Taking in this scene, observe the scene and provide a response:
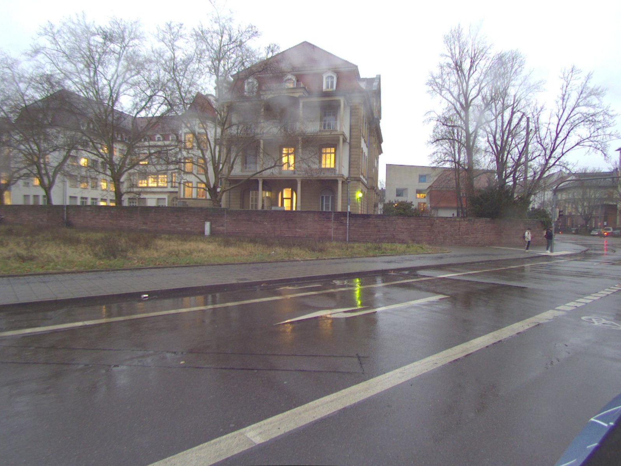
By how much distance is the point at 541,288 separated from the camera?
34.3ft

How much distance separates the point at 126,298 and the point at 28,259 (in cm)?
479

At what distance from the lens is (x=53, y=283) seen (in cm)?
821

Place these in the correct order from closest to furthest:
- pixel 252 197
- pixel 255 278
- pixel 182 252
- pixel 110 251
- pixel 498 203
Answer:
pixel 255 278, pixel 110 251, pixel 182 252, pixel 498 203, pixel 252 197

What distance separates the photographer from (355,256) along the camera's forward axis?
1710cm

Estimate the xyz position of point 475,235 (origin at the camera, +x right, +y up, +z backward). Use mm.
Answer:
(13604, -180, -32515)

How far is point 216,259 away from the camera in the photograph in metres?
12.8

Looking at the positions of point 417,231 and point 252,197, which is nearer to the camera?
point 417,231

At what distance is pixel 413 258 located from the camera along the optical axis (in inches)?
691

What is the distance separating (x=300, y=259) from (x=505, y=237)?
25.7 m

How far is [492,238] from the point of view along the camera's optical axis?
33.3 m

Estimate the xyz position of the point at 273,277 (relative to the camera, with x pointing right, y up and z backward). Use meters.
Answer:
(-1.04, -1.18, -10.68)

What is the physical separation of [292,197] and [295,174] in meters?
3.93

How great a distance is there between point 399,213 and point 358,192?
41.3ft

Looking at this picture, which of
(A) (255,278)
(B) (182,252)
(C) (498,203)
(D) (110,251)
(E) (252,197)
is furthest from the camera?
(E) (252,197)

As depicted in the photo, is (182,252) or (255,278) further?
(182,252)

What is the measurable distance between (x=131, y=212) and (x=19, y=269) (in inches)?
1106

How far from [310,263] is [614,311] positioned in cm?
859

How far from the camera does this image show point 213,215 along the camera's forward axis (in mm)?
32832

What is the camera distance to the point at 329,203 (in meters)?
44.1

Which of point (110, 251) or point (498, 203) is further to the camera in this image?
point (498, 203)

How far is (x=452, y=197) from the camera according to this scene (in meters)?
68.3

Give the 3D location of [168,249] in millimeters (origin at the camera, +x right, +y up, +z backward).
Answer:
(-5191, -580, -13866)
